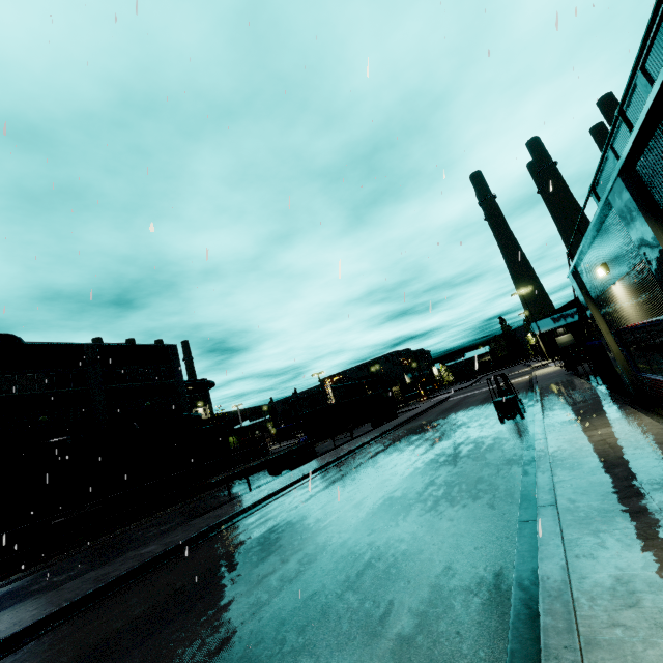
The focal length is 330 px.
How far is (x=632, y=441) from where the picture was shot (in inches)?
299

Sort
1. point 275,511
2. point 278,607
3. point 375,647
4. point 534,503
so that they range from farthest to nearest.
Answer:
point 275,511 → point 534,503 → point 278,607 → point 375,647

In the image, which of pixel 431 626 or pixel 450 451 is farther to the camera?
pixel 450 451

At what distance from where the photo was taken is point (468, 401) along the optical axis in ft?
111

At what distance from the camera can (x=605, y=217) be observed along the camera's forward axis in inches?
288

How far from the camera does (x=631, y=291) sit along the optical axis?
801cm

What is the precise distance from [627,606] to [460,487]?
5.99 m

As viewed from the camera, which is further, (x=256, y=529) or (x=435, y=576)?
(x=256, y=529)

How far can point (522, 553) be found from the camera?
5008mm

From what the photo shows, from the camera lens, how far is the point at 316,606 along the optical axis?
5480mm

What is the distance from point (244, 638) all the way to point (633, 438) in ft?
29.9

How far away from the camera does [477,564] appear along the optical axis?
5.24 m

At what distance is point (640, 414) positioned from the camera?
945 cm

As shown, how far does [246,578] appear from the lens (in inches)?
295

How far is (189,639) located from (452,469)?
329 inches

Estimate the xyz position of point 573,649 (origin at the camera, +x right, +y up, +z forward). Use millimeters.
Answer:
(2162, -2838, 2963)

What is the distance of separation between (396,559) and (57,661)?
6855 millimetres

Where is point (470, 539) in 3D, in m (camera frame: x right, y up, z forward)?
(2.55, -3.81, 6.08)

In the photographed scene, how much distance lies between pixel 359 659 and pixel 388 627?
0.58 metres

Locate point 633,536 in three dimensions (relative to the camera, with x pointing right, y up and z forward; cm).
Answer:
(390, -264, 428)

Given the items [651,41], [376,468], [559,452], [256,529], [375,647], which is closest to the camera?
[375,647]

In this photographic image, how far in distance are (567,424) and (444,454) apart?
14.8 ft
